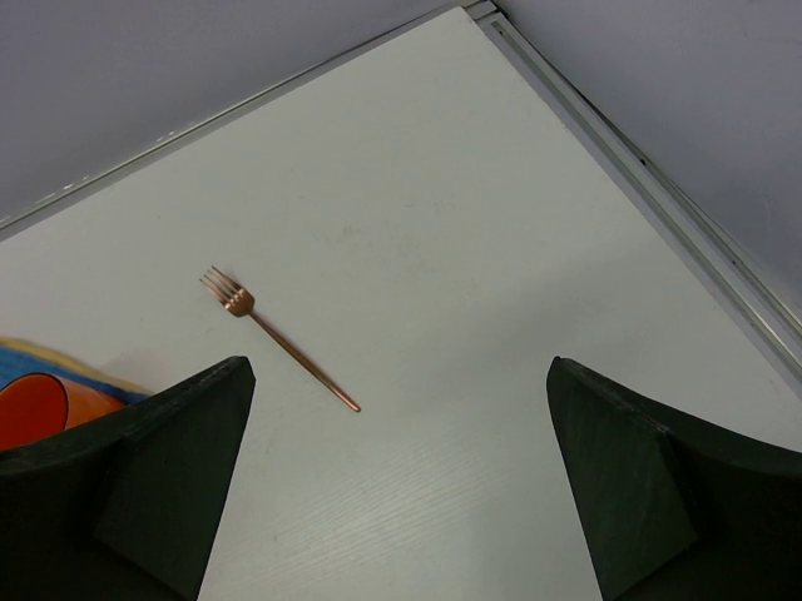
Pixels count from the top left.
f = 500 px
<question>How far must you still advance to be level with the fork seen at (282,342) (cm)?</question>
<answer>18.8</answer>
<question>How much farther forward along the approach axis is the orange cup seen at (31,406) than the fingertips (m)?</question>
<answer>0.123</answer>
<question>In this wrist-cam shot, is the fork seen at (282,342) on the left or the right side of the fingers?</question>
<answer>left</answer>
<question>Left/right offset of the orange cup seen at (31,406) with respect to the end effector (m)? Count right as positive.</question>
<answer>-0.317</answer>
